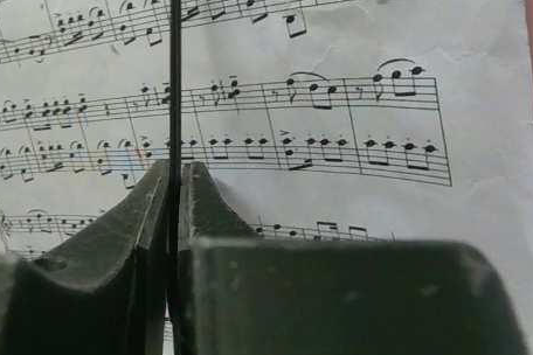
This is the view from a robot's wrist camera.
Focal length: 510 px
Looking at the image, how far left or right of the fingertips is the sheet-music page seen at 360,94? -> Estimate: 4.5 cm right.
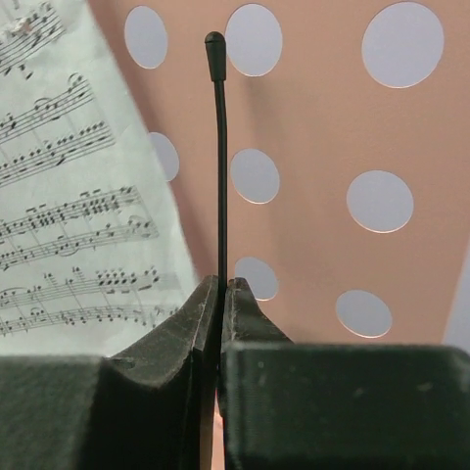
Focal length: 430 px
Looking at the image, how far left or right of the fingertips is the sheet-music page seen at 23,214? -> Estimate: 10.2 cm left.
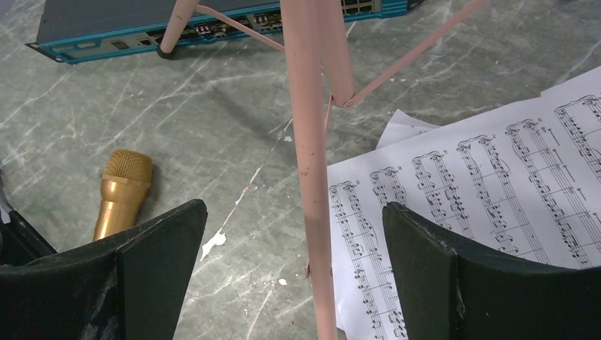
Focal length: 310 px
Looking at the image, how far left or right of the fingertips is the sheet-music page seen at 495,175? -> Estimate: 17.1 cm right.
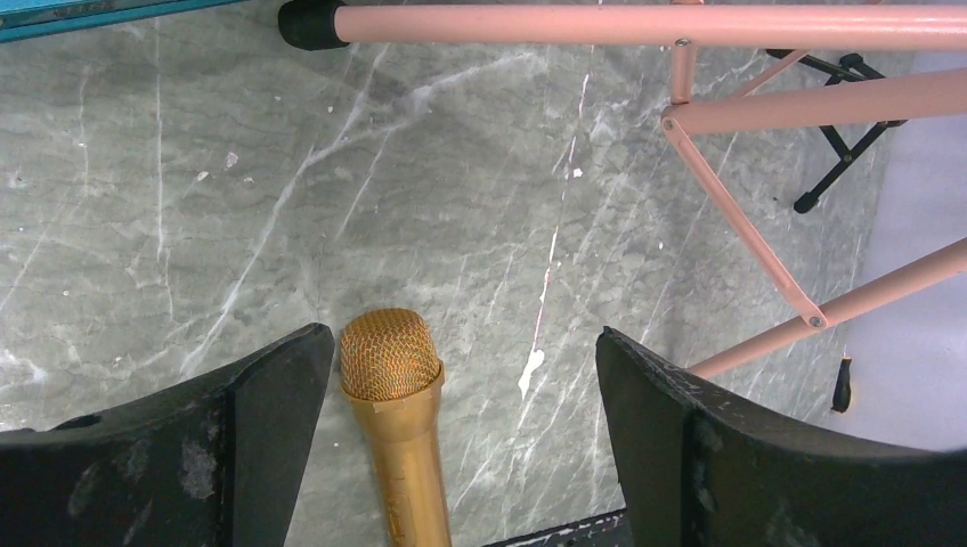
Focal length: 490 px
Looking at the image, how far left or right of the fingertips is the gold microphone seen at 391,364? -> Estimate: 3.3 cm left.
